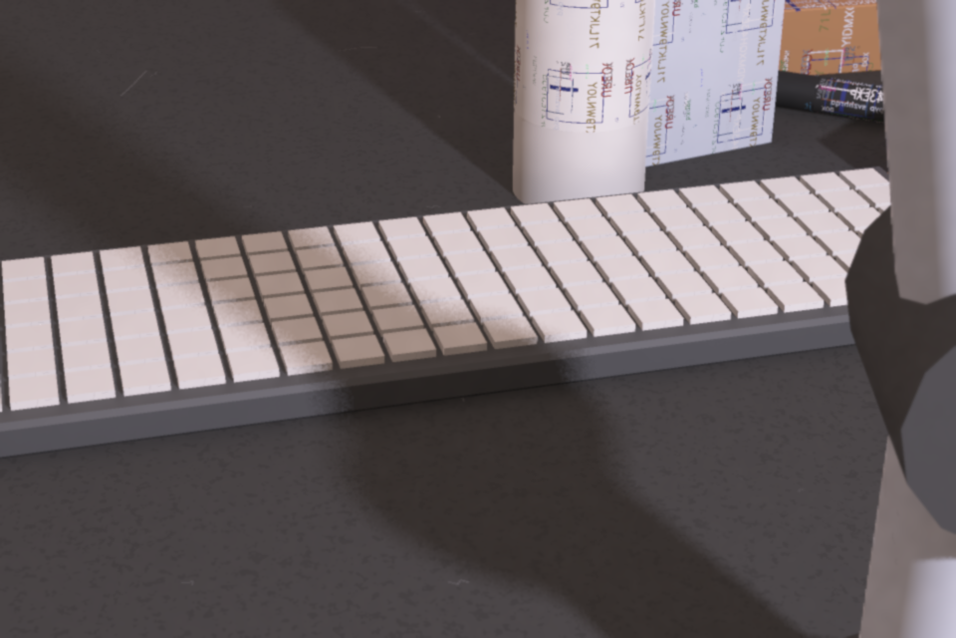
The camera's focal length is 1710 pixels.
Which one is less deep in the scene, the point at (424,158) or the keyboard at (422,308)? keyboard at (422,308)
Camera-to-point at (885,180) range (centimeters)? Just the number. 75.1
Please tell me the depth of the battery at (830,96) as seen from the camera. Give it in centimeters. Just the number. 85.4
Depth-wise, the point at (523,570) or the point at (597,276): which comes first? point at (523,570)
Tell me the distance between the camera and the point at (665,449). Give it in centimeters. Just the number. 59.0
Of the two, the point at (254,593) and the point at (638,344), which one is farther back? point at (638,344)
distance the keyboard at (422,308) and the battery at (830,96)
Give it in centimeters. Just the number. 30.6
